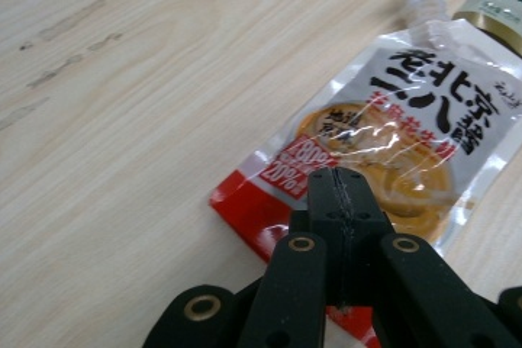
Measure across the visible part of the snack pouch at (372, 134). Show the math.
True span ~ 9.5 cm
Opposite edges: (326, 84), (459, 227)
Apparent span = sqrt((459 - 326)**2 + (227 - 84)**2) = 195 px
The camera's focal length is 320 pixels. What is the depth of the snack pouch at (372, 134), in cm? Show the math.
Depth = focal length * true span / apparent span = 320 * 9.5 / 195 = 15.6 cm
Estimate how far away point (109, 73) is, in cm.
16.4
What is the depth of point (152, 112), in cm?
15.8
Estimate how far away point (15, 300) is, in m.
0.128
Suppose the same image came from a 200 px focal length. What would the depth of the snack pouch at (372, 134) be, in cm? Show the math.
Depth = focal length * true span / apparent span = 200 * 9.5 / 195 = 9.7 cm
